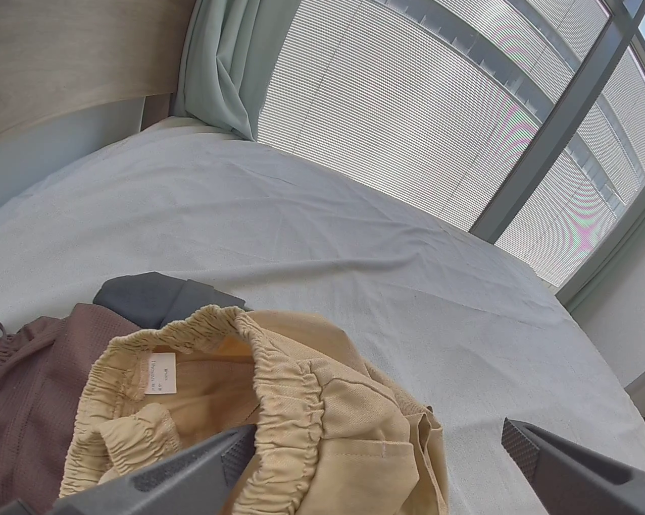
Could you estimate how far the spot at pixel 366,231 is from the camera?
A: 25.9 inches
B: 16.9 inches
A: 25.9 inches
What depth does the camera see the spot at pixel 358,320 at?
A: 46.1 inches
B: 26.2 inches
C: 8.5 inches
D: 14.9 inches
D: 14.9 inches
closest to cam between the spot at pixel 452,118 and the spot at pixel 508,390?
A: the spot at pixel 508,390
B: the spot at pixel 452,118
A: the spot at pixel 508,390
